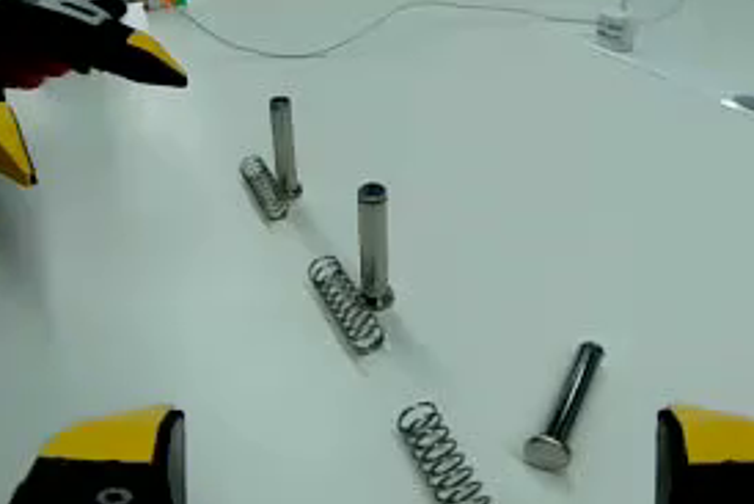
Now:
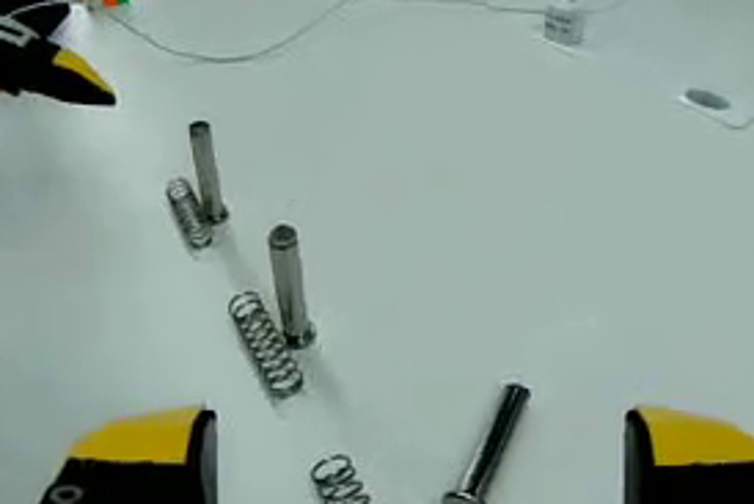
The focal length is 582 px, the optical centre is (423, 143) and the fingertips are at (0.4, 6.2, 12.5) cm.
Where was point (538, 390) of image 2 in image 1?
[610, 350]
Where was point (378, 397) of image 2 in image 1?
[455, 358]
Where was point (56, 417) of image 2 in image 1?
[119, 376]
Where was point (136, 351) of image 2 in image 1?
[205, 314]
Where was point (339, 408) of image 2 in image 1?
[420, 364]
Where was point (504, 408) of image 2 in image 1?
[581, 364]
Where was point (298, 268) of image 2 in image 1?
[383, 229]
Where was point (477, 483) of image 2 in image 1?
[559, 429]
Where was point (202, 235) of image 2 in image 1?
[277, 208]
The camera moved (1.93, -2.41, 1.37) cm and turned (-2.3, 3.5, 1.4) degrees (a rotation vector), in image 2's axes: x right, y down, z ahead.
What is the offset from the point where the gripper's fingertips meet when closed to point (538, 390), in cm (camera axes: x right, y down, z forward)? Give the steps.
Same point in image 1: (610, 350)
Lens distortion: noticeable, but triangulation still works here
Without the rotation = (610, 350) rotated by (2.3, -3.5, -1.4) degrees = (574, 317)
Disparity in y = 317 - 390 = -73 px
Pixels from centre = 317 - 143 = 174 px
Depth = (focal length * move down - pixels from centre * move ahead) / disparity = (582 * (-2.41) - 174 * 1.37) / (-73) = (-1402.62 - 238.38) / (-73) = -1641 / (-73) = 22.5 cm
Right of the camera ≈ 4.8 cm
Down from the camera ≈ 10.3 cm
Offset = (right, down, depth) - fingertips = (4.8, 10.3, 22.5) - (0.4, 6.2, 12.5) = (4.4, 4.1, 10.0) cm
Between the fingers? no
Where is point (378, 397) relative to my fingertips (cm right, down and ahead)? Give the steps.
Same point in image 1: (455, 358)
Lens distortion: too large to triangulate
Depth ≈ 21.2 cm
Right of the camera ≈ -1.8 cm
Down from the camera ≈ 10.0 cm
Offset = (right, down, depth) - fingertips = (-1.8, 10.0, 21.2) - (0.4, 6.2, 12.5) = (-2.2, 3.8, 8.7) cm
Between the fingers? no
